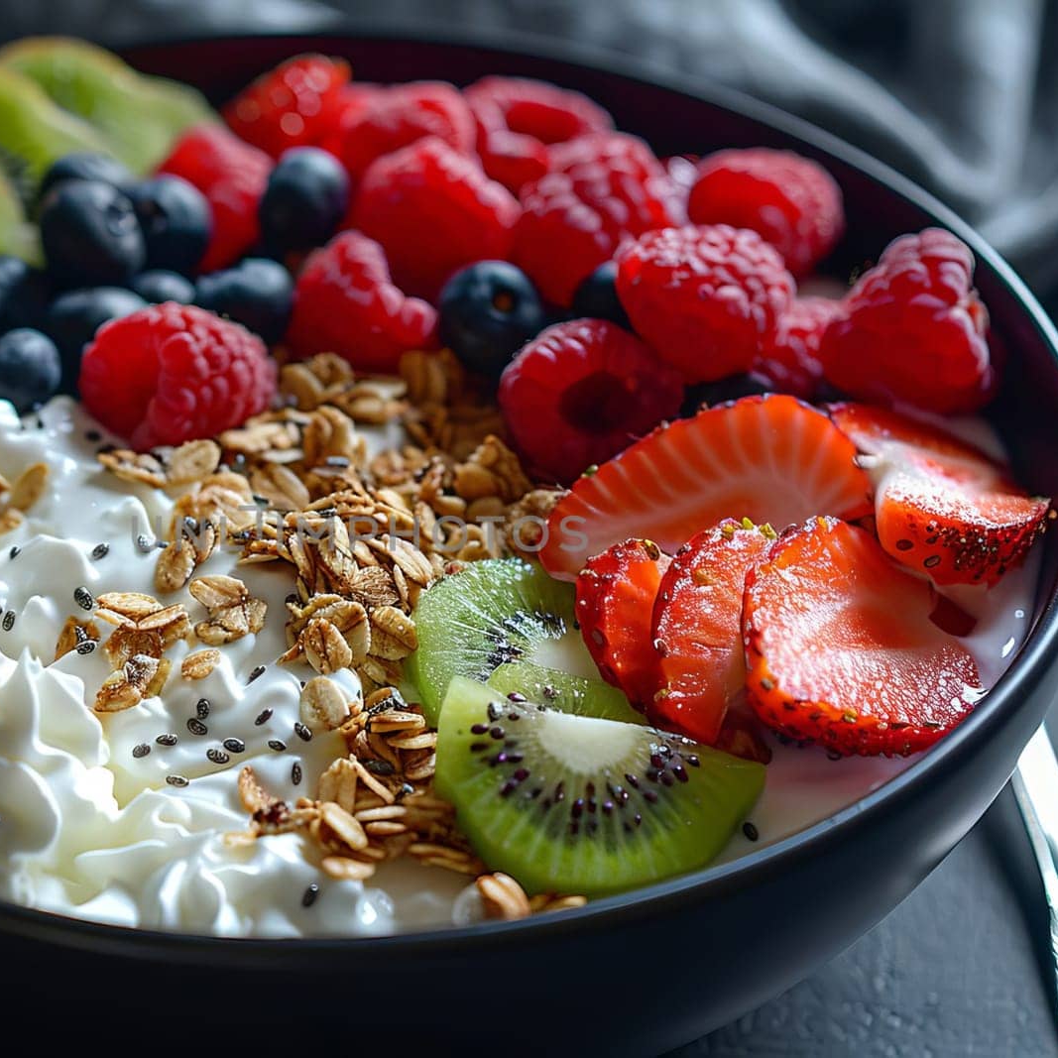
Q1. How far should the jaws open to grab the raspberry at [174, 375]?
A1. 22 millimetres

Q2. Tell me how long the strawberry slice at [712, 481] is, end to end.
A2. 33 millimetres

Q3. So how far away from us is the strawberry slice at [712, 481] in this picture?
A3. 240 millimetres

